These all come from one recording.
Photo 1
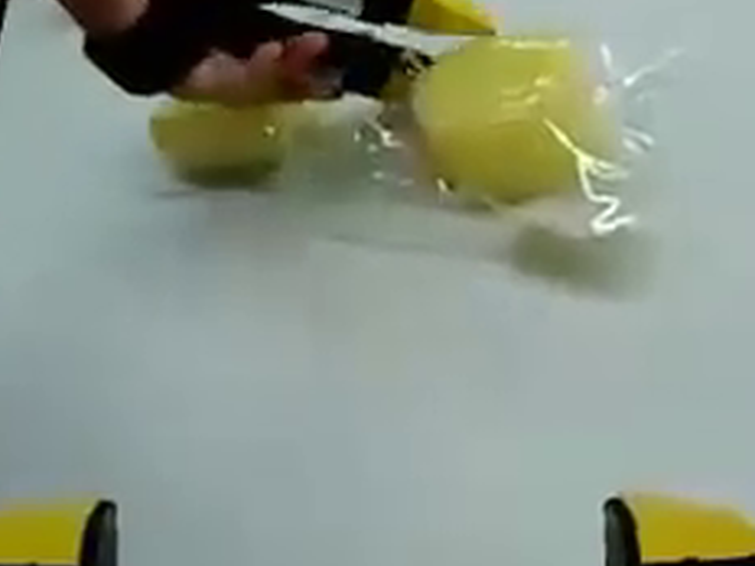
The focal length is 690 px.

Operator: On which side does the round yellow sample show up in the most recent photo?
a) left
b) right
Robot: b)
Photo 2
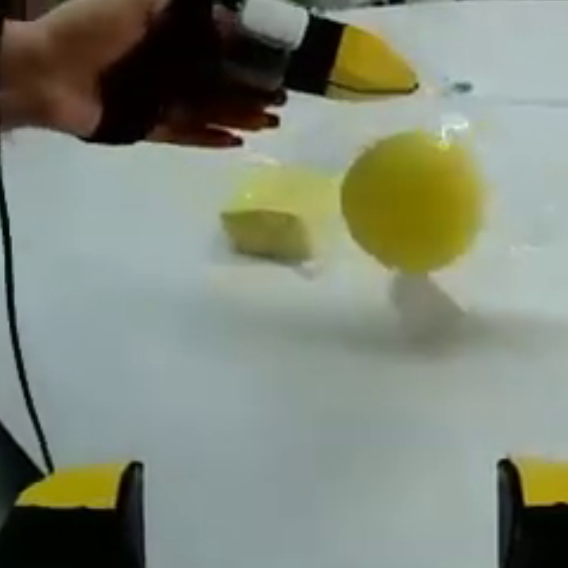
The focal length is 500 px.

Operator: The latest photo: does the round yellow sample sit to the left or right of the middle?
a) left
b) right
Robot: b)
